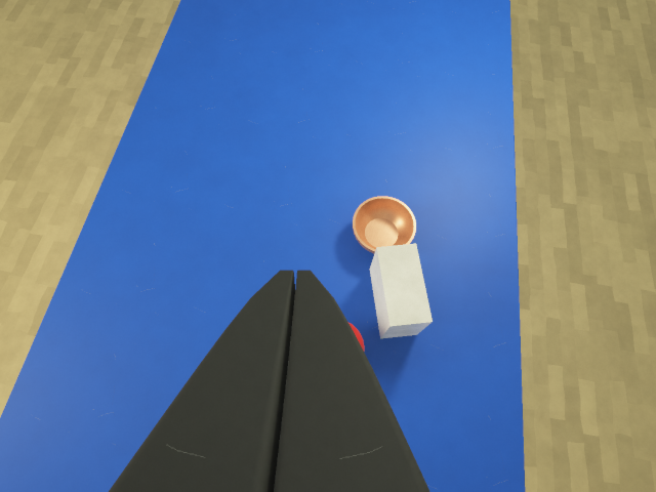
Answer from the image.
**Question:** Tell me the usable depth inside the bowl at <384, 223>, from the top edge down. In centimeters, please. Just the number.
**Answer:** 2.9

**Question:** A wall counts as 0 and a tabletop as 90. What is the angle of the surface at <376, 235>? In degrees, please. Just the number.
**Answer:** 90

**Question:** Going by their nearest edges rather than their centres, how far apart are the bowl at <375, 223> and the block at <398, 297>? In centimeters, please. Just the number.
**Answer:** 0.7

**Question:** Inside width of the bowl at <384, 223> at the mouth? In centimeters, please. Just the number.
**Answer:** 7.8

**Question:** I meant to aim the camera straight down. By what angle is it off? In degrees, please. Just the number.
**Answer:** 23

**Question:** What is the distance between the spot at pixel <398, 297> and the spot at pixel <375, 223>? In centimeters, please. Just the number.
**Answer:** 14.6

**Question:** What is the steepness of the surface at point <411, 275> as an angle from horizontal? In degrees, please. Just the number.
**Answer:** 0

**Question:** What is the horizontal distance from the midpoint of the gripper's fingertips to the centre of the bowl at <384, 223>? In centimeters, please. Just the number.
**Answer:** 21.7

